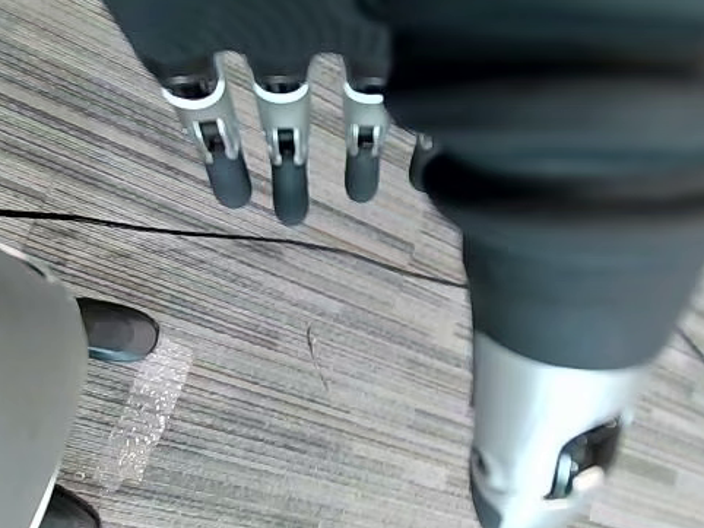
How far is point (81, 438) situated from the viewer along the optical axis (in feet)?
1.69

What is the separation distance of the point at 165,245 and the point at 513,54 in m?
0.56

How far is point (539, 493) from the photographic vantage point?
0.14m

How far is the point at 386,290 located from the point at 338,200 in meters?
0.15

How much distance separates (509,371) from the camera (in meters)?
0.12

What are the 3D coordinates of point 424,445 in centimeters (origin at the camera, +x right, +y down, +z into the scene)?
(11.0, 27.8, 66.8)

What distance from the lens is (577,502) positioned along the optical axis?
0.15 meters

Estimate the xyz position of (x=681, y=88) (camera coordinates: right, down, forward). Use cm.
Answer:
(4.8, -2.5, 6.8)

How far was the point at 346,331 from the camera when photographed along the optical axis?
637 mm

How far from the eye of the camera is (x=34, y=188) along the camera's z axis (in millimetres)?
504

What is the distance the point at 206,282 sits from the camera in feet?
1.89

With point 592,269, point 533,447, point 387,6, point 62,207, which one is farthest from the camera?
point 62,207

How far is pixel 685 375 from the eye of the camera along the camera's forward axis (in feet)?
2.90

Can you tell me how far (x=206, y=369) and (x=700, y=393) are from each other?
944mm

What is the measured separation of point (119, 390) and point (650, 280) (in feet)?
1.91

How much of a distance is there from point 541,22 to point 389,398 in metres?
0.63

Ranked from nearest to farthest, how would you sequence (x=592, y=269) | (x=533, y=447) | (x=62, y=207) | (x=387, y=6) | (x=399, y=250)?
(x=387, y=6)
(x=592, y=269)
(x=533, y=447)
(x=62, y=207)
(x=399, y=250)

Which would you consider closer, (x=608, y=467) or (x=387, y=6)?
(x=387, y=6)

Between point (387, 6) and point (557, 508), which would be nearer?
point (387, 6)

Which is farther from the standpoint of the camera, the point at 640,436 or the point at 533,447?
the point at 640,436

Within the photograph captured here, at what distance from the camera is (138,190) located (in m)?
0.55

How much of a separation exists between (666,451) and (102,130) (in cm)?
108.4

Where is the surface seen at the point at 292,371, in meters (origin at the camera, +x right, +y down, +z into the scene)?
(-0.083, 0.150, 0.608)
